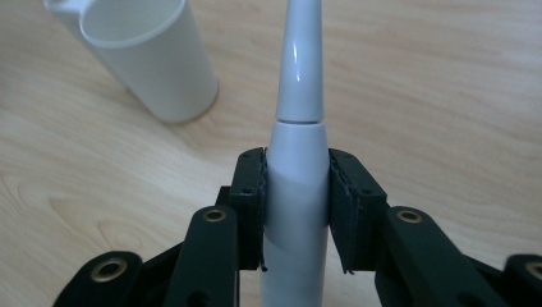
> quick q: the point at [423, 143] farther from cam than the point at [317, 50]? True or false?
True
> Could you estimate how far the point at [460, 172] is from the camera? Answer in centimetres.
I'd estimate 20.7 centimetres.
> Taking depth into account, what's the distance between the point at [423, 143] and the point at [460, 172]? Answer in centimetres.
Somewhere around 3.3 centimetres.
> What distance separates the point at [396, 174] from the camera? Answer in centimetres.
Estimated at 21.2 centimetres.
